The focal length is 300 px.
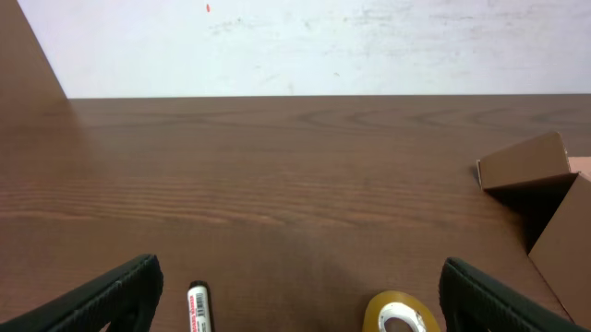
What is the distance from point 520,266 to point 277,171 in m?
0.284

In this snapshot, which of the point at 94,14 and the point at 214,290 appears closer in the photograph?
the point at 214,290

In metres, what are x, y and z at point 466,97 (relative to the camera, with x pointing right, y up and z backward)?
(0.325, 0.134, -0.574)

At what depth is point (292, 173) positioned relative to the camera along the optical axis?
1.328 ft

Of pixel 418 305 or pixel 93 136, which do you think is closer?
pixel 418 305

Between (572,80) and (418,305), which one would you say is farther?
(572,80)

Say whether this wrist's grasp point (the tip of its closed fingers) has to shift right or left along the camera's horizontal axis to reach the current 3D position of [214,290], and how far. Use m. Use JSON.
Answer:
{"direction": "left", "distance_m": 0.074}

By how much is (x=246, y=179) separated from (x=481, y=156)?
328 mm

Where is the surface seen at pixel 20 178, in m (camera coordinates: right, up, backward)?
(-0.398, -0.017, -0.426)

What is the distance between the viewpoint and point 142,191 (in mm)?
389

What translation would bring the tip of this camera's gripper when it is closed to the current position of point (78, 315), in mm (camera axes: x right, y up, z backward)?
(-45, 2, 33)

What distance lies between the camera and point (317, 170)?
40.8 cm

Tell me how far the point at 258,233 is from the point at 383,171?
0.187 meters

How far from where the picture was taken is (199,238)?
319 millimetres

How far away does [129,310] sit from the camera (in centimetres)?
8.2

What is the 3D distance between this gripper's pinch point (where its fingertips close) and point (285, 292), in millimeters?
185

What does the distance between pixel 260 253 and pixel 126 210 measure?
7.25 inches

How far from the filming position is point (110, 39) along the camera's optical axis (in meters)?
0.568

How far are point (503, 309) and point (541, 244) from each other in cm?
25.6

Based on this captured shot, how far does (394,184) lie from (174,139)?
353mm

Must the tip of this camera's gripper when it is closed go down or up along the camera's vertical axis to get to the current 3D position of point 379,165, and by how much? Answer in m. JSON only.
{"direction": "up", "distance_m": 0.035}

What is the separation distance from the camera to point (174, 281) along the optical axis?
277 millimetres

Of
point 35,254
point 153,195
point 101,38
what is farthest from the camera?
point 101,38

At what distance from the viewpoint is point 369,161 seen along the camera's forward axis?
418 millimetres

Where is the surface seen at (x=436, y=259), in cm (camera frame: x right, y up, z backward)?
(13.2, -8.9, -28.4)

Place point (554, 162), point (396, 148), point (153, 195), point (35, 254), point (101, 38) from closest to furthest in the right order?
point (554, 162) → point (35, 254) → point (153, 195) → point (396, 148) → point (101, 38)

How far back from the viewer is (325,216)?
0.337 meters
